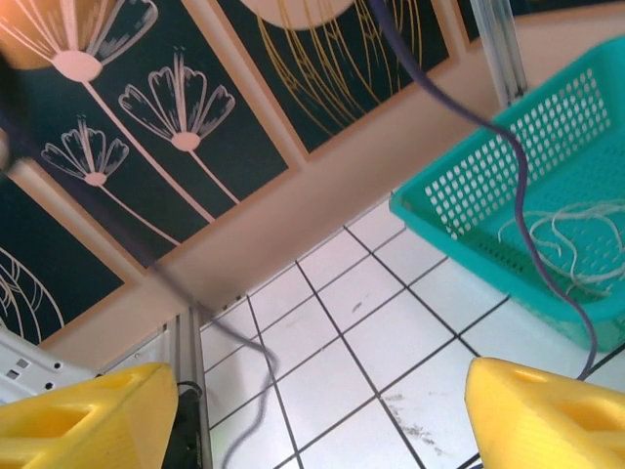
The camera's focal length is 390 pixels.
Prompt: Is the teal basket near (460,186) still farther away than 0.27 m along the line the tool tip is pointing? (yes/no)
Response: yes

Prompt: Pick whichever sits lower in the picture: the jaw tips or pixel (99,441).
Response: pixel (99,441)

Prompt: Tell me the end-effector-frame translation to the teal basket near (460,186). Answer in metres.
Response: right by 0.172; down by 0.076; forward by 0.369

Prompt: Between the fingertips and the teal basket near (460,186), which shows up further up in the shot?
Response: the teal basket near (460,186)

